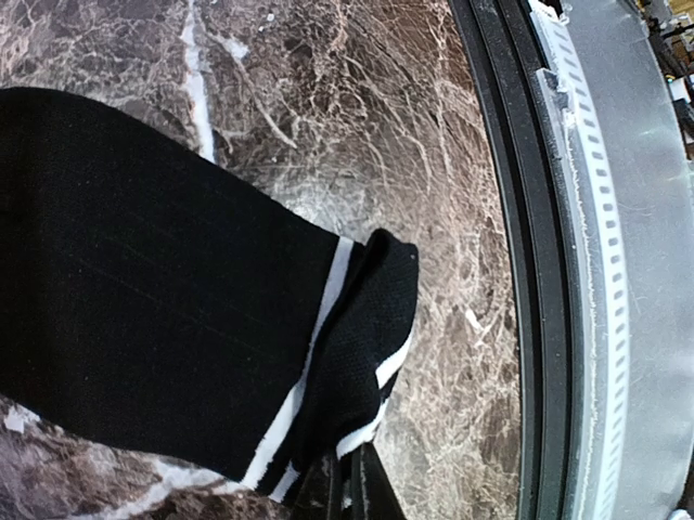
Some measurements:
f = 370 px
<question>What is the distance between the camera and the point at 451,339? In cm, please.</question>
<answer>12.5 centimeters</answer>
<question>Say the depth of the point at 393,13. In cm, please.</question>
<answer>12.8 centimeters</answer>
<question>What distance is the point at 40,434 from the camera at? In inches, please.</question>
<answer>2.6 inches</answer>
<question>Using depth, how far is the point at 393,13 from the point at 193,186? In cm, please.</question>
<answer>10.8 centimeters</answer>
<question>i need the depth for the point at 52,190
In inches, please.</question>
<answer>2.8 inches</answer>
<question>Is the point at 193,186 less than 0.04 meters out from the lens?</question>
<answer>Nope</answer>
